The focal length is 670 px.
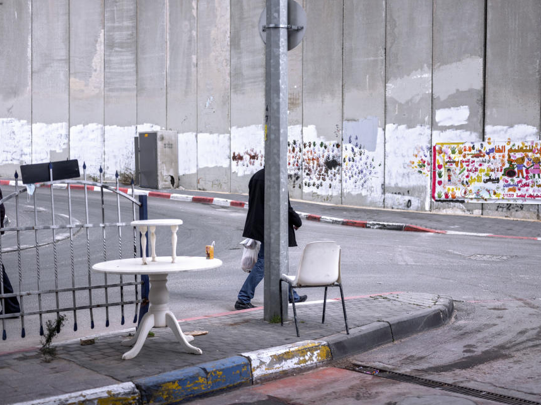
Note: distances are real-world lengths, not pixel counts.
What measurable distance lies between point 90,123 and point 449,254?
58.1ft

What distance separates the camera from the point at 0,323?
23.7 feet

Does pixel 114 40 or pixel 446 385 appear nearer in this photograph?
pixel 446 385

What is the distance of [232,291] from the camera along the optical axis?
29.4 feet

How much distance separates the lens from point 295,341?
579 centimetres

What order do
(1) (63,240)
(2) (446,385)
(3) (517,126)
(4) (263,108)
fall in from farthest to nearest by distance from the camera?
1. (4) (263,108)
2. (3) (517,126)
3. (1) (63,240)
4. (2) (446,385)

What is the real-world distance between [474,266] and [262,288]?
369 cm

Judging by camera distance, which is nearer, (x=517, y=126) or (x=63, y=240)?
(x=63, y=240)

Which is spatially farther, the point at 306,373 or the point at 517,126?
the point at 517,126

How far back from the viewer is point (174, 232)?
19.1 feet

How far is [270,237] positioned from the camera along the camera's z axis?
21.8 feet

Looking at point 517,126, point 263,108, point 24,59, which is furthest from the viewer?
point 24,59

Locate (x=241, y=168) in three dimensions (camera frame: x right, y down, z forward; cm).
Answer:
(-102, -119, 2317)

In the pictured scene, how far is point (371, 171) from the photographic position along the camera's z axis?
65.6 feet

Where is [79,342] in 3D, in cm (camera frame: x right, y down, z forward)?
(-169, 125, 593)

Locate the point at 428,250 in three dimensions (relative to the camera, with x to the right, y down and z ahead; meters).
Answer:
(2.97, 0.91, 12.49)

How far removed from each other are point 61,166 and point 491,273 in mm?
7012

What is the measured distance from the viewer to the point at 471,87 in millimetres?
17852

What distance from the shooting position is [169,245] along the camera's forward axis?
12944mm

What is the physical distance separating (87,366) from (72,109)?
2243 centimetres

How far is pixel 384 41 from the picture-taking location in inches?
766

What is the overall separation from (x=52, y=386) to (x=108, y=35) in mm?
22756

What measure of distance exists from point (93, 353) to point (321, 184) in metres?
16.1
